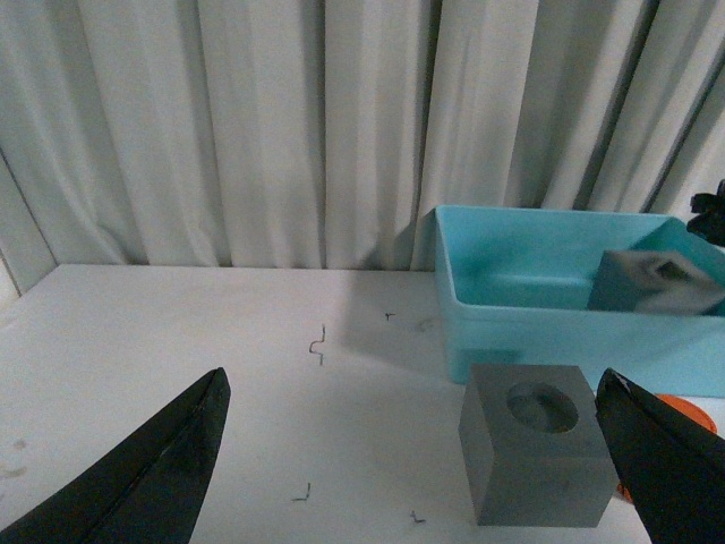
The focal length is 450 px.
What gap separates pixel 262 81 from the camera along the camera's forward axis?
50.1 centimetres

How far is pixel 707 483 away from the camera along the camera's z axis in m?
0.07

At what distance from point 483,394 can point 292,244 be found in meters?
0.38

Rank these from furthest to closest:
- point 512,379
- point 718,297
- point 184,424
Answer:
point 718,297, point 512,379, point 184,424

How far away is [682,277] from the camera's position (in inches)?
19.46

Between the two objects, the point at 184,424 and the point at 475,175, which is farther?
the point at 475,175

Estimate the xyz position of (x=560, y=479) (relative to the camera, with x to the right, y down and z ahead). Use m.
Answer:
(0.135, 0.137, 0.305)

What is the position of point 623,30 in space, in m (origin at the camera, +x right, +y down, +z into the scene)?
(0.281, -0.267, 0.481)

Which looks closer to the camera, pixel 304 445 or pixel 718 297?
pixel 304 445

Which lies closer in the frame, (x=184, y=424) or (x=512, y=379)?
(x=184, y=424)

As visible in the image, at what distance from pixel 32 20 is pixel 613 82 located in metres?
0.64

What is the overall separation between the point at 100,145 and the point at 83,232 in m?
0.13

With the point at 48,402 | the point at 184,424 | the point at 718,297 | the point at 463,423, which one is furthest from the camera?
the point at 718,297

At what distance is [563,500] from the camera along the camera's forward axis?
0.32 meters

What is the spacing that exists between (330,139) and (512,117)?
21.7cm

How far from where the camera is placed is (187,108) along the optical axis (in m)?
0.53

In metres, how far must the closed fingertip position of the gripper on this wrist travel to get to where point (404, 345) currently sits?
0.42

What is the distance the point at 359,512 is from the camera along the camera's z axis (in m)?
0.35

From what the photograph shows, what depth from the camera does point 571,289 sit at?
0.62 m

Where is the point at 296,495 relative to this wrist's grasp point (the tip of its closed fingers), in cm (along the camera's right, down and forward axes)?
(-6.1, 15.2, 25.7)

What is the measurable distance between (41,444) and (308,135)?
0.42 metres

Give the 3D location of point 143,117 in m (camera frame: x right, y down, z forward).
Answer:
(-0.254, -0.187, 0.520)

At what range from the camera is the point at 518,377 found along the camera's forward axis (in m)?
0.35

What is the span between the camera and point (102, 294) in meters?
0.60

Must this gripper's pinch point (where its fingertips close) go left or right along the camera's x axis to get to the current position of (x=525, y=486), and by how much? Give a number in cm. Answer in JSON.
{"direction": "right", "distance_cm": 10.4}

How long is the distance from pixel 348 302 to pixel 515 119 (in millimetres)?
302

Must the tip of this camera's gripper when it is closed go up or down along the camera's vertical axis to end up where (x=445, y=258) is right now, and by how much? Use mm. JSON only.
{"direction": "up", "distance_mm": 42}
